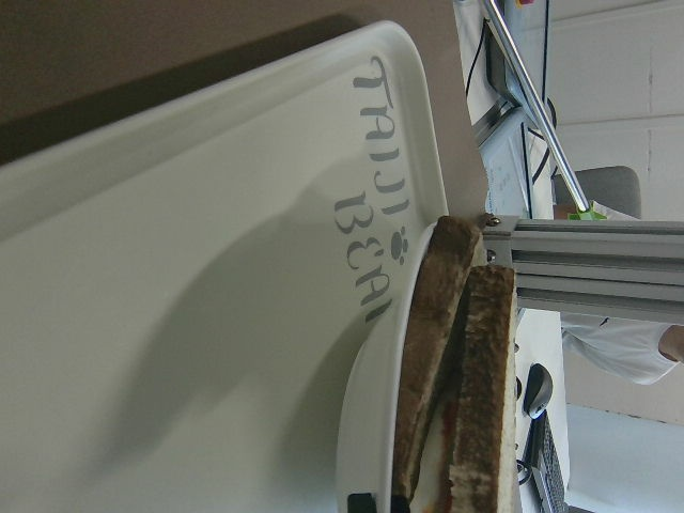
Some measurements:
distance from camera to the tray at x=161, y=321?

14.5 centimetres.

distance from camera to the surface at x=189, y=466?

15.6 centimetres.

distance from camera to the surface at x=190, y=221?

15.2 centimetres.

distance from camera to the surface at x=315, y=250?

20.6 centimetres.

